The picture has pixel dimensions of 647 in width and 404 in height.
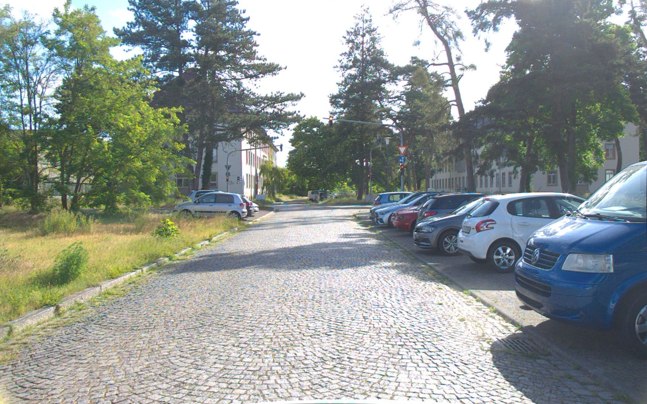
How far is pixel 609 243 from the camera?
5.30 m

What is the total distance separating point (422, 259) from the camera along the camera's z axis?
13.0 m

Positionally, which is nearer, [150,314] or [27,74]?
[150,314]

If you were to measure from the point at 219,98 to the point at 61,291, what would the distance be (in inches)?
1523

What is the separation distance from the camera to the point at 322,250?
14191mm

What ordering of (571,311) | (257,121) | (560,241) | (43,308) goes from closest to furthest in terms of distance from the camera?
(571,311)
(560,241)
(43,308)
(257,121)

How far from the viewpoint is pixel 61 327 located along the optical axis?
262 inches

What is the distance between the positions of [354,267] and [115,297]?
459 centimetres

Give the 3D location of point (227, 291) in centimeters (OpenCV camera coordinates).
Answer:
(-158, 137, 847)

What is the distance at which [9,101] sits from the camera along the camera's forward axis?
2730cm

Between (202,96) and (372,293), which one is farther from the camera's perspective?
(202,96)

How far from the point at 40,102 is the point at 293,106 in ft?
84.3

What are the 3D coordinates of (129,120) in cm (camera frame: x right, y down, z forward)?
(-980, -369, 2677)

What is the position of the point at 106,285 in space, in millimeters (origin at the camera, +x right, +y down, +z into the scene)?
(-3786, 1417, 9269)

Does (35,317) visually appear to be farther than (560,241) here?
Yes

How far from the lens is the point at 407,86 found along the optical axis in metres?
67.2

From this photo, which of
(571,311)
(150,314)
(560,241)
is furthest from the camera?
(150,314)

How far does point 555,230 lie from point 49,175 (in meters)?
29.8

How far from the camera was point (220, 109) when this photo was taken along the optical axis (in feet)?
153

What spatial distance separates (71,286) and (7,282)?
37.0 inches

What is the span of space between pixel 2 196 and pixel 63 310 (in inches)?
923

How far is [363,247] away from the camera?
15.3m

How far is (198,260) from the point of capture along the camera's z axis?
12764 millimetres
